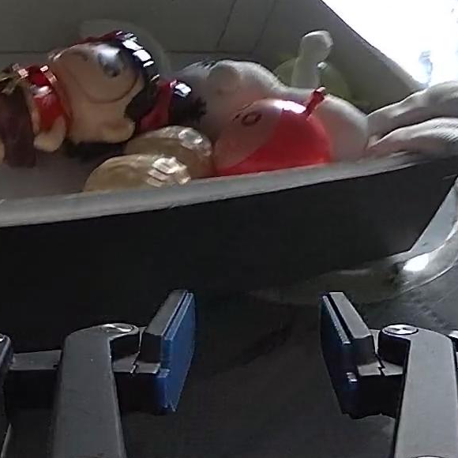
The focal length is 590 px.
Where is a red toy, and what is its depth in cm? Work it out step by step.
Pixel: (274, 133)
Opposite edges: (217, 140), (323, 126)
Apparent size = √((323 − 217)² + (140 − 126)²) = 107 px
Physical size ≈ 4.3 cm
Depth = focal length × physical size / apparent size = 590 × 4.3 / 107 = 23.7 cm
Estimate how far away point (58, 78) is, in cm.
24.6
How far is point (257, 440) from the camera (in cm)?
19.7
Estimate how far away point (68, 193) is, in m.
0.254
